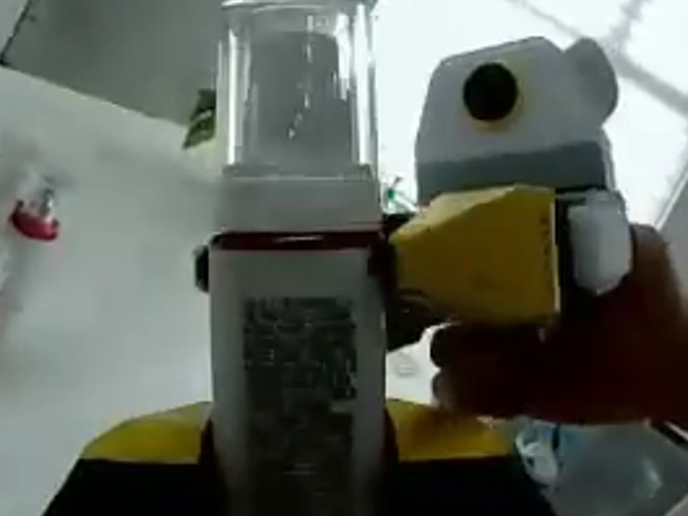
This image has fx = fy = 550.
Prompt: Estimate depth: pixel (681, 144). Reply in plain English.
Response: From the viewpoint of this photo, pixel (681, 144) is 90 in away.

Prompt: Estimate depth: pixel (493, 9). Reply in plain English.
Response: From the viewpoint of this photo, pixel (493, 9) is 97 in away.

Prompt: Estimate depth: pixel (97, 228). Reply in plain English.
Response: From the viewpoint of this photo, pixel (97, 228) is 28 in away.

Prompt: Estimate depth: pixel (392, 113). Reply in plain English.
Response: From the viewpoint of this photo, pixel (392, 113) is 103 in away.

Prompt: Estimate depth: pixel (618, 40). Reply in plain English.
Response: From the viewpoint of this photo, pixel (618, 40) is 91 in away.

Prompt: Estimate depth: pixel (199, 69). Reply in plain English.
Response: From the viewpoint of this photo, pixel (199, 69) is 111 in away.

